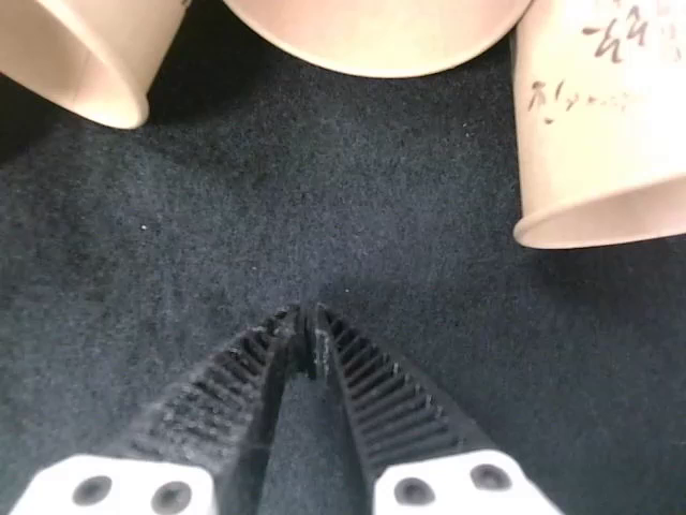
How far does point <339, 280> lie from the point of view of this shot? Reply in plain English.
Point <339, 280> has a depth from the camera of 13.5 cm.
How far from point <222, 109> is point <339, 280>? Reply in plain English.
Straight-line distance, point <339, 280> to point <222, 109>: 5.8 cm.
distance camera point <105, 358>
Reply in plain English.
In this image, the depth of point <105, 358> is roughly 13.2 cm.
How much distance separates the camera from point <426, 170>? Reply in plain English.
From where the picture was taken, point <426, 170> is about 13.7 cm away.
